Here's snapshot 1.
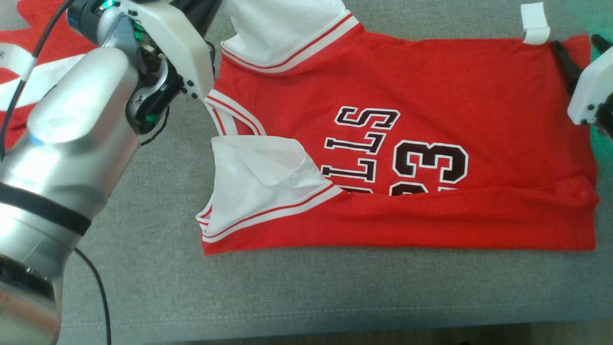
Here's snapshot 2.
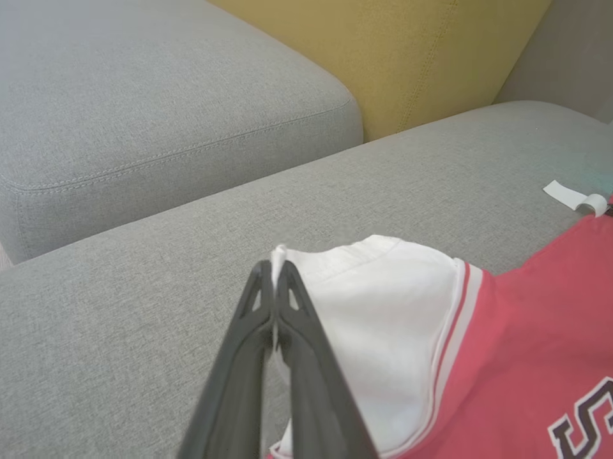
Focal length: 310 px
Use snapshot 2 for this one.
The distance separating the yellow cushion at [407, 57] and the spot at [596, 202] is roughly 0.342 meters.
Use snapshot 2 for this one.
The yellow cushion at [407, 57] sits 0.515 meters from the camera.
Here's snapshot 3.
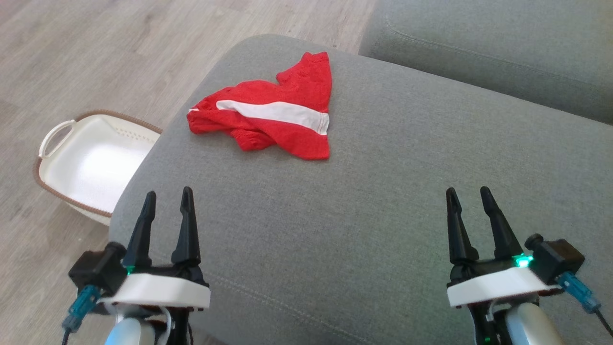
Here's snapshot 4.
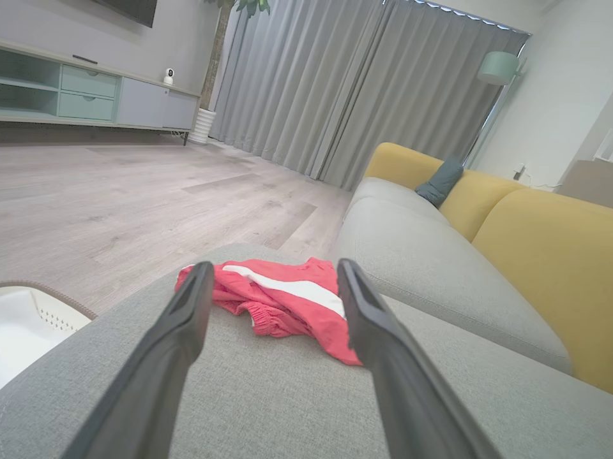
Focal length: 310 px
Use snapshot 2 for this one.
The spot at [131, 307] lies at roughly 0.186 meters from the camera.
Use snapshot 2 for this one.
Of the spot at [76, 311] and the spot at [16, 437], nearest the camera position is the spot at [16, 437].
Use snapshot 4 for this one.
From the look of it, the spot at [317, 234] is 1.977 meters from the camera.
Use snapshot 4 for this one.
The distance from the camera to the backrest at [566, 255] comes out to 0.973 meters.
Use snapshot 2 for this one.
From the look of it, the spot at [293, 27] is 0.673 meters from the camera.
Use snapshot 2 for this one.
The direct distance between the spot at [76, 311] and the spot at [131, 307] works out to 0.035 meters.
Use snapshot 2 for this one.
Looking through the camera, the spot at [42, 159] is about 0.313 meters away.
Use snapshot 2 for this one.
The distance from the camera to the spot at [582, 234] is 0.276 meters.
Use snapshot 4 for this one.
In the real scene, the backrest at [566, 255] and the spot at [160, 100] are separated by 2.661 meters, point to point.
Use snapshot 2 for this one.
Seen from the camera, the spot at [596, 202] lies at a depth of 0.305 meters.
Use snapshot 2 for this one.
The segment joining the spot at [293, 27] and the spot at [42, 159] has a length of 0.567 meters.
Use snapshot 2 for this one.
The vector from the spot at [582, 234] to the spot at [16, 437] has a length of 0.412 meters.
